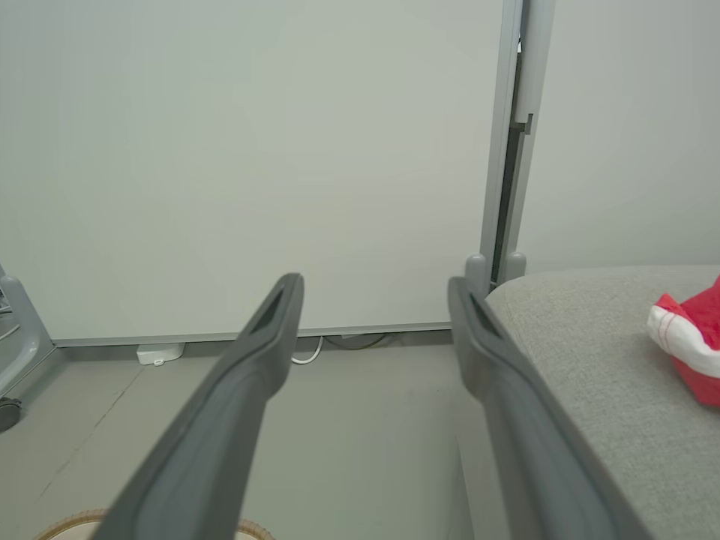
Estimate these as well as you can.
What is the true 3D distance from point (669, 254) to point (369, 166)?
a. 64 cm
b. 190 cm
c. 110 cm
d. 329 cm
a.
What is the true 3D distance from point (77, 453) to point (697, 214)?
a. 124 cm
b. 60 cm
a.
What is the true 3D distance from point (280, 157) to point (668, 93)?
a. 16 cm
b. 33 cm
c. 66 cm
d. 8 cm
c.
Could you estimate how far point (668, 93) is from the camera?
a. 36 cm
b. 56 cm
b.
